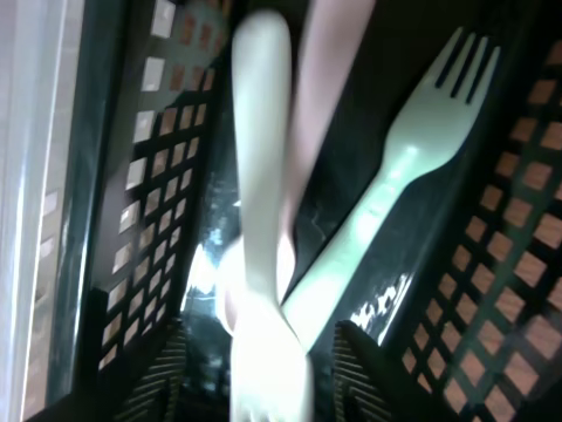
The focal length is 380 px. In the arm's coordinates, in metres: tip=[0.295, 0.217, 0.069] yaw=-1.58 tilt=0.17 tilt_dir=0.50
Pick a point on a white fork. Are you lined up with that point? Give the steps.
White fork: at (436, 118)
Spot straight below the gripper: (271, 241)
Offset right in the image: about 0.062 m
Offset up in the image: about 0.054 m
Image right, in the arm's axes = (cos(yaw), sin(yaw)) = (cos(-1.58), sin(-1.58)) = (-0.009, -1.000)
Image up, in the arm's axes = (-sin(yaw), cos(yaw)) = (1.000, -0.009)
Move = offset right * image right + offset up * image up = 0.062 * (-0.009, -1.000) + 0.054 * (1.000, -0.009) = (0.053, -0.062) m
Target = tip + move = (0.295, 0.217) + (0.053, -0.062) = (0.348, 0.155) m
Length of the move = sqrt(0.053^2 + (-0.062)^2) = 0.082 m
Lined up (within 0.02 m)? 0.082 >= 0.02, so no
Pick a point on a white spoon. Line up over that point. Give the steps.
White spoon: at (328, 59)
Spot straight below the gripper: (271, 241)
Offset right in the image: about 0.020 m
Offset up in the image: about 0.074 m
Image right, in the arm's axes = (cos(yaw), sin(yaw)) = (cos(-1.58), sin(-1.58)) = (-0.009, -1.000)
Image up, in the arm's axes = (-sin(yaw), cos(yaw)) = (1.000, -0.009)
Move = offset right * image right + offset up * image up = 0.020 * (-0.009, -1.000) + 0.074 * (1.000, -0.009) = (0.074, -0.021) m
Target = tip + move = (0.295, 0.217) + (0.074, -0.021) = (0.369, 0.196) m
Length of the move = sqrt(0.074^2 + (-0.021)^2) = 0.077 m
Lined up before moving (within 0.02 m)? 0.077 >= 0.02, so no
